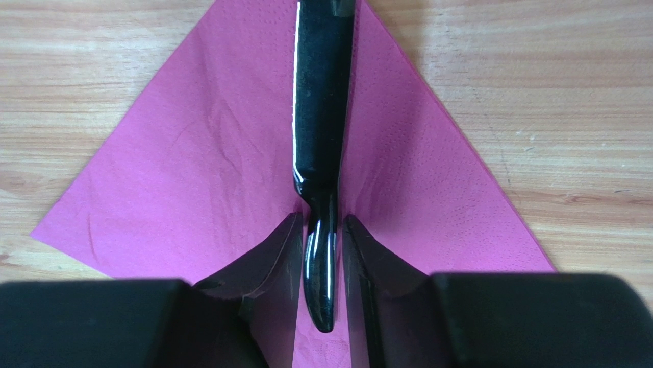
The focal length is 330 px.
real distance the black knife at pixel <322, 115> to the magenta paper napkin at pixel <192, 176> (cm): 7
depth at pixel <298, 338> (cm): 21
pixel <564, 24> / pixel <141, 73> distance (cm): 14
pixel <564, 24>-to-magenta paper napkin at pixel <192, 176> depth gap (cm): 5
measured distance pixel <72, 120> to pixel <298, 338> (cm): 17
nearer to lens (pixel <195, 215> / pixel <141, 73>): pixel <141, 73>
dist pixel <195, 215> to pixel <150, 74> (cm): 7
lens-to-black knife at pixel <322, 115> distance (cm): 12
